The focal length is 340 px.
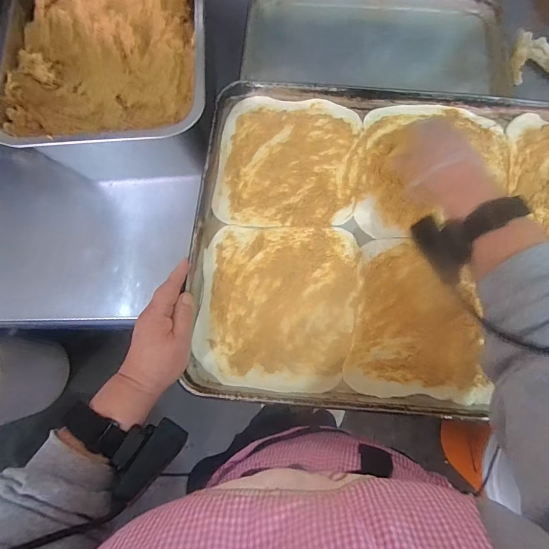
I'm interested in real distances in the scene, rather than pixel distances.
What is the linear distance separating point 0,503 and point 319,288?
33.0 centimetres

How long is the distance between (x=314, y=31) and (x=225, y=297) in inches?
17.49

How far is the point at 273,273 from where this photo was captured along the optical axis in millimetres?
424

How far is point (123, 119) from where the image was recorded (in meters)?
0.516

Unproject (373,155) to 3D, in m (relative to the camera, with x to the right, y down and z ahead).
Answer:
(0.136, -0.164, 0.443)

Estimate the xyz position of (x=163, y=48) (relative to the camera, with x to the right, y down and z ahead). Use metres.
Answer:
(-0.157, -0.327, 0.487)

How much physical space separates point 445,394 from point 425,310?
9.6 centimetres

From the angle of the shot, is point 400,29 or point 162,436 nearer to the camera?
point 162,436

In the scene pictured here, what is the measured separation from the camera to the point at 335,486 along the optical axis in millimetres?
246

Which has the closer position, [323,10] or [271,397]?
[271,397]

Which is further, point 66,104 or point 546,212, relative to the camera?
point 66,104

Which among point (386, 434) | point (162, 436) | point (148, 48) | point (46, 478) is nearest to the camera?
point (46, 478)

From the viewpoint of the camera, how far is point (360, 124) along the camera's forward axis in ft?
1.481

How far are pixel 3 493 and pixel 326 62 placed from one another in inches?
24.67

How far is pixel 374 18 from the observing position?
20.19 inches

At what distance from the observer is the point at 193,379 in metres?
0.417

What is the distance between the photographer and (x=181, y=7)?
0.487 metres

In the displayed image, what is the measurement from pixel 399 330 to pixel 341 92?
32.5 cm

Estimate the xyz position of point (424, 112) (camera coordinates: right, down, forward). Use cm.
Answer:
(21.1, -22.7, 44.3)

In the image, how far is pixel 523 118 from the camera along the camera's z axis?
1.413 feet

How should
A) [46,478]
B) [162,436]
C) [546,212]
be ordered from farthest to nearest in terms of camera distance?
[546,212] > [162,436] > [46,478]

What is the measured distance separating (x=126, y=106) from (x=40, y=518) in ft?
1.590

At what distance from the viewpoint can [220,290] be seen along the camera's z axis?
1.400 ft
